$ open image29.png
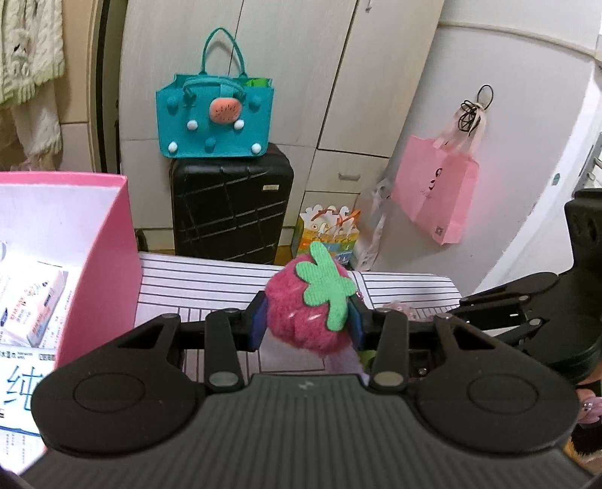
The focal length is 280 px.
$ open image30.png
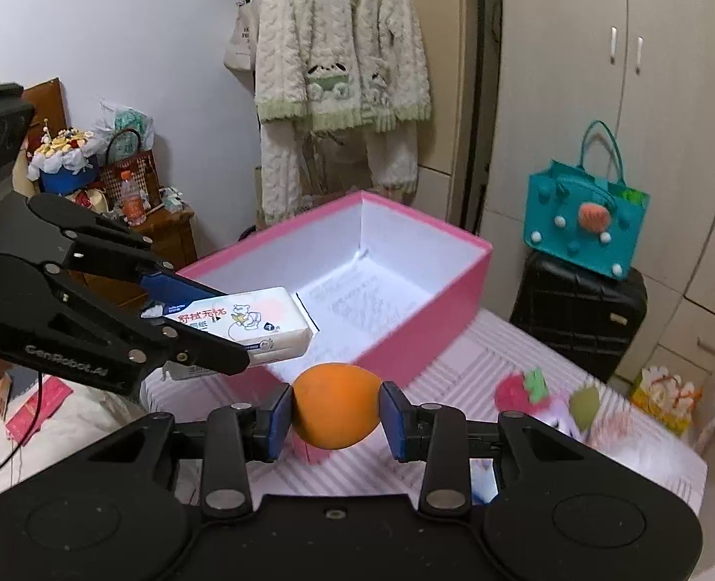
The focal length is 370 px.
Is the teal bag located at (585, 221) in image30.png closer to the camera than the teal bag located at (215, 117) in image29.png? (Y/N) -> N
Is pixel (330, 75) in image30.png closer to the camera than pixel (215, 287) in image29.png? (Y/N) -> N
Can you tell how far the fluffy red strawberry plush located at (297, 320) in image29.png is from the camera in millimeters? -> 130 mm
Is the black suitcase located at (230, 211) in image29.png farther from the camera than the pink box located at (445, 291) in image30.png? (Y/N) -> Y
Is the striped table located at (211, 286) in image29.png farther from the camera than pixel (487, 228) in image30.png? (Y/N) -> N
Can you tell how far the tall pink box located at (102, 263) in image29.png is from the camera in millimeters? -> 133 mm
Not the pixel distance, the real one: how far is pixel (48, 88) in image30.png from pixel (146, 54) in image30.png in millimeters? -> 382 mm
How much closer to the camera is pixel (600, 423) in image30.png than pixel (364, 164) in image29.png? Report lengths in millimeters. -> 775 mm
